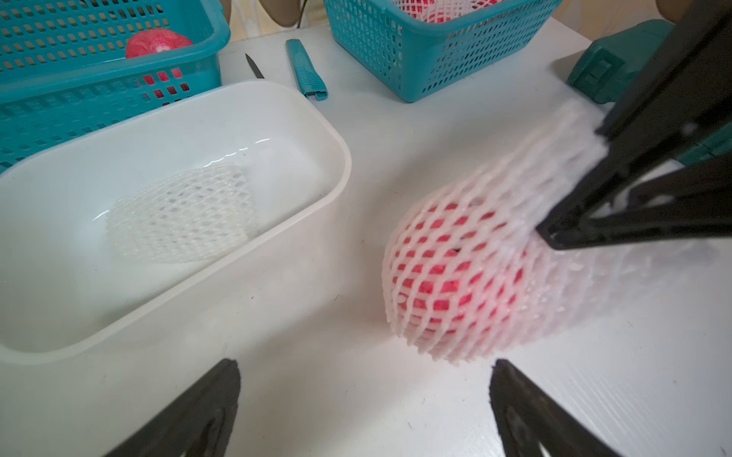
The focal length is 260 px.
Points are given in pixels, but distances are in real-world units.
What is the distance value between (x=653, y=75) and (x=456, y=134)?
26.0 centimetres

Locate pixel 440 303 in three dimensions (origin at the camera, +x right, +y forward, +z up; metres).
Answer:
(0.038, 0.127, -0.035)

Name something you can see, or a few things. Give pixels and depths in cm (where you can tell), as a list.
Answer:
- apple [429,286]: 12.7 cm
- foam net [456,277]

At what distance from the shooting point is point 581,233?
0.109 meters

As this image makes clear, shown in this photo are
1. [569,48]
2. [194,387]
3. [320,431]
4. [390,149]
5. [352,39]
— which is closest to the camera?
[194,387]

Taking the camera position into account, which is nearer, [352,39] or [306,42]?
[352,39]

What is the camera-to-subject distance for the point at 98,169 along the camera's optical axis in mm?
212

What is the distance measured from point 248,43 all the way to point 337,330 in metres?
0.421

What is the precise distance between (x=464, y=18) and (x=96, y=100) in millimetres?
332

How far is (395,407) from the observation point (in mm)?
185

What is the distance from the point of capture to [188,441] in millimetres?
70

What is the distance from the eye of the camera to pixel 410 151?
30.7 cm

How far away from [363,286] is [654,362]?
0.251m

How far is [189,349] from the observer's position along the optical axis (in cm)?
19.3

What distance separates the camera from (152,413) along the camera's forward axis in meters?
0.174

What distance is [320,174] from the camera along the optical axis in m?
0.275

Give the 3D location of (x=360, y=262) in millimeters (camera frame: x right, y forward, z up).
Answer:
(-4, 235, -30)

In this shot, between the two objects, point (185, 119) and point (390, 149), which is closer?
point (185, 119)
